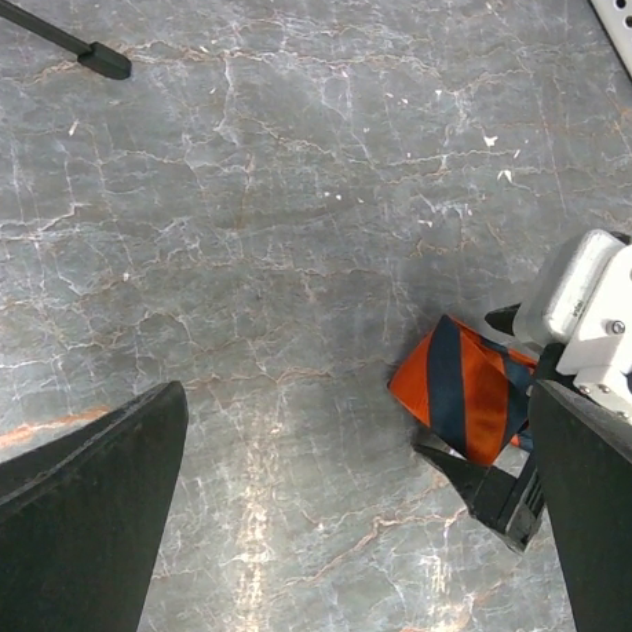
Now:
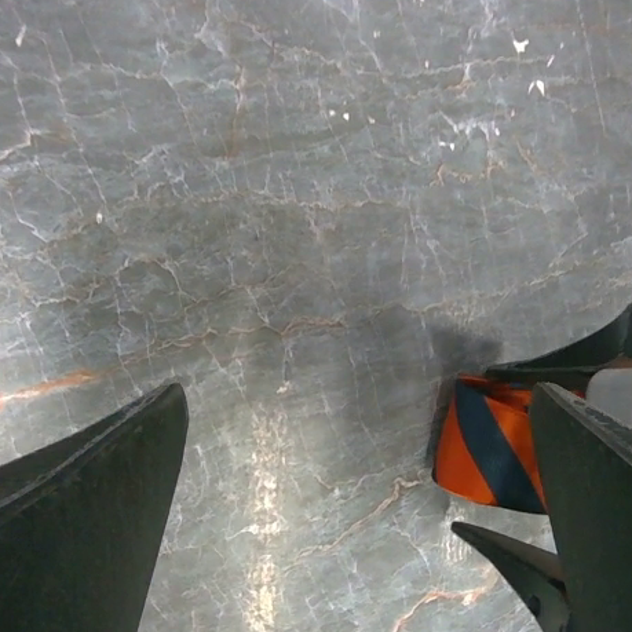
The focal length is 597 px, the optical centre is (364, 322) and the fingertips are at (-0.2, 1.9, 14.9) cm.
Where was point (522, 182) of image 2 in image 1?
[492, 255]
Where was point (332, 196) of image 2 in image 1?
[325, 263]
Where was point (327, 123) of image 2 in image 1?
[322, 202]
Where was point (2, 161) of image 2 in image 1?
[49, 228]
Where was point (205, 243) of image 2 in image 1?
[214, 300]
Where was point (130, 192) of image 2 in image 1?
[153, 255]
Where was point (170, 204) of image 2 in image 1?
[186, 267]
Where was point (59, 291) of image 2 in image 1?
[88, 337]
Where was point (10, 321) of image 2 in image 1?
[45, 361]
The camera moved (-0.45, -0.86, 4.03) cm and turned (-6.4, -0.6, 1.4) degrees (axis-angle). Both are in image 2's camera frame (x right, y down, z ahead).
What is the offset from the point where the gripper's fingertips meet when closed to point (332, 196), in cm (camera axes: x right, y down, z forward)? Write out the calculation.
Match in image 1: (325, 263)
Lens distortion: small
Corrected for the turn = (325, 263) rotated by (6.4, 0.6, -1.4) degrees = (328, 196)
Parallax in x = 328 − 332 = -4 px, too small to triangulate
Depth by eye ≈ 28.1 cm
Right of the camera = (x − centre x) × depth / focal length = (332 − 364) × 28.1 / 597 = -1.5 cm
Down from the camera = (y − centre y) × depth / focal length = (196 − 322) × 28.1 / 597 = -5.9 cm
From the fingertips = (right, down, depth) − fingertips = (-1.5, -5.9, 28.1) − (-0.2, 1.9, 14.9) = (-1.3, -7.8, 13.2) cm
If I closed now, would that point be between the fingertips? no
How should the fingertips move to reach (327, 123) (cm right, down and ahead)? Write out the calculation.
Match in image 1: (322, 202)
Lens distortion: small
Corrected for the turn = (322, 202) rotated by (6.4, 0.6, -1.4) degrees = (323, 132)
Parallax in y = 132 − 123 = 9 px, too small to triangulate
Depth by eye ≈ 27.9 cm
Right of the camera = (x − centre x) × depth / focal length = (327 − 364) × 27.9 / 597 = -1.7 cm
Down from the camera = (y − centre y) × depth / focal length = (123 − 322) × 27.9 / 597 = -9.3 cm
From the fingertips = (right, down, depth) − fingertips = (-1.7, -9.3, 27.9) − (-0.2, 1.9, 14.9) = (-1.5, -11.2, 13.0) cm
If I closed now, would that point be between the fingertips? no
